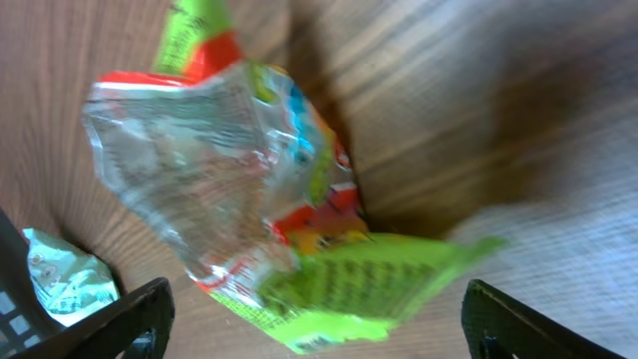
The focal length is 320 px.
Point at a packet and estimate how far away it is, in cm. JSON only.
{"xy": [220, 155], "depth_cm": 9.4}
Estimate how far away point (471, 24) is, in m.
0.098
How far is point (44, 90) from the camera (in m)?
0.249
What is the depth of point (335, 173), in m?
0.124
